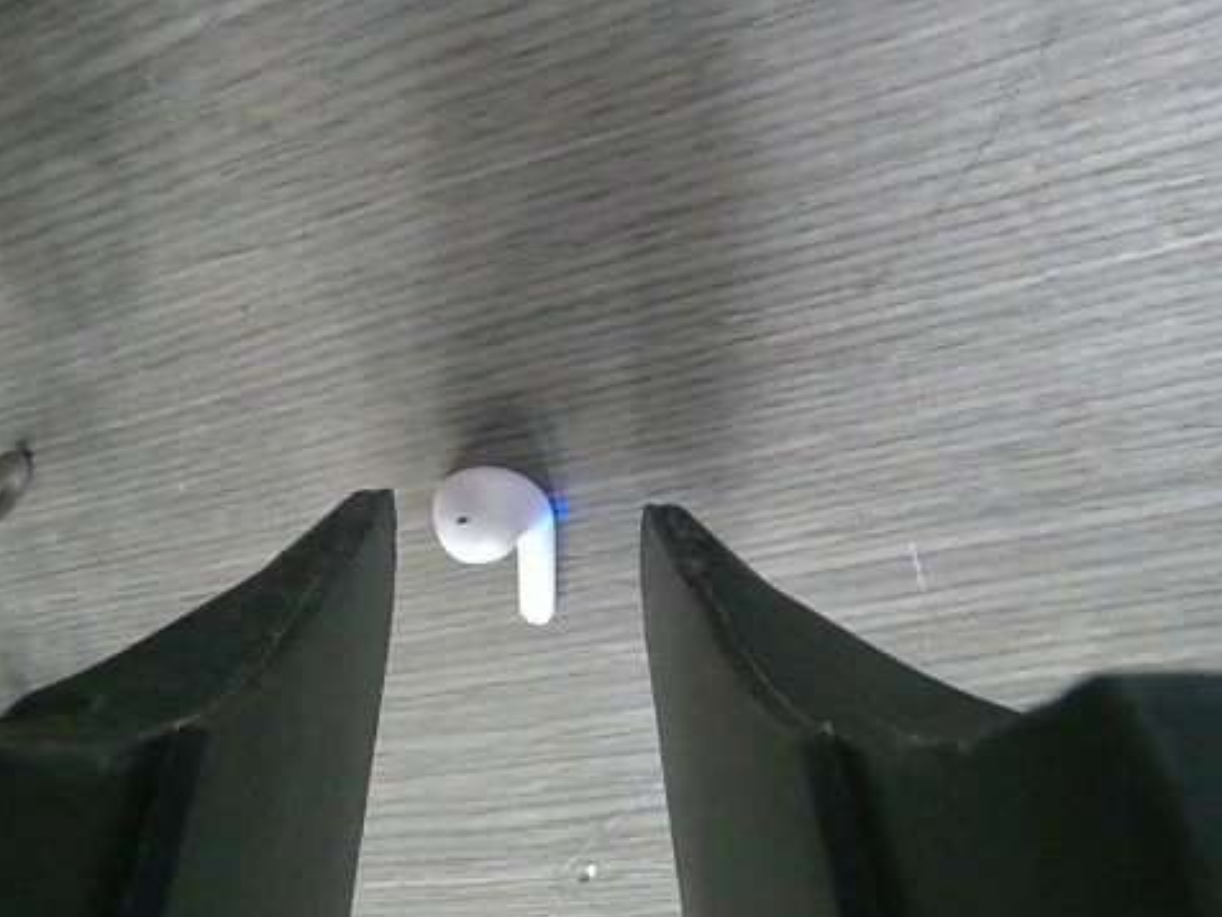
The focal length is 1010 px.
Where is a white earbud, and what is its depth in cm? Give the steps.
Position in the image: (490, 511)
Opposite edges: (485, 562), (544, 494)
Apparent size = sqrt((544 - 485)^2 + (562 - 494)^2) = 90 px
Physical size ≈ 1.4 cm
Distance from the camera = focal length * physical size / apparent size = 1010 * 1.4 / 90 = 15.7 cm
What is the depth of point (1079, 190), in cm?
12.8
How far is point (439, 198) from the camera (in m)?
0.144
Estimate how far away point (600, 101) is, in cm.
13.4
